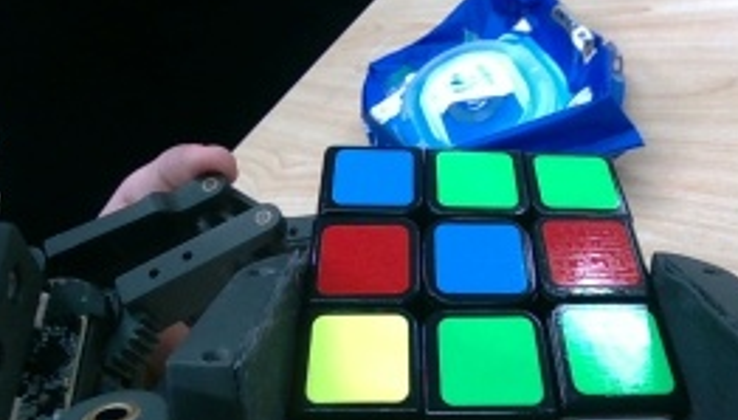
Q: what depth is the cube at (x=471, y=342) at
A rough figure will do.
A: 85 mm
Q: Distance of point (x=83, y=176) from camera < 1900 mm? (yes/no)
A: yes
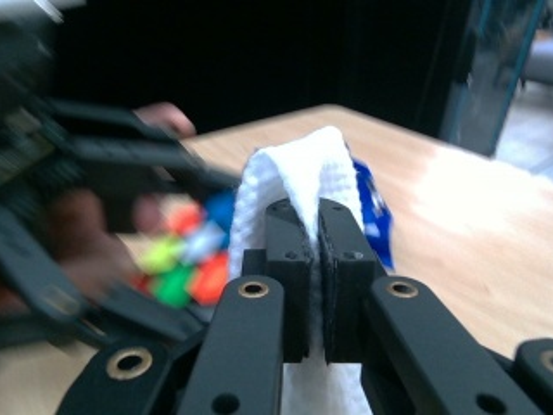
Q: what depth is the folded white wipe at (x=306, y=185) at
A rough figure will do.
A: 94 mm
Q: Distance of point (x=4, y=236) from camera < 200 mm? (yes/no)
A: yes
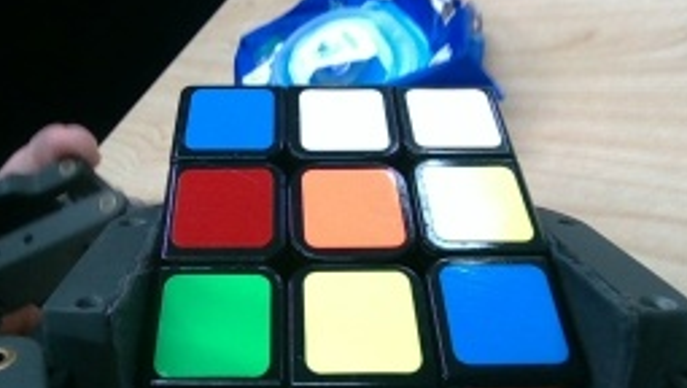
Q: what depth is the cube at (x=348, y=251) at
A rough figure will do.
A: 84 mm
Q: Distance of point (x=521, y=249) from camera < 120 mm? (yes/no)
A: yes
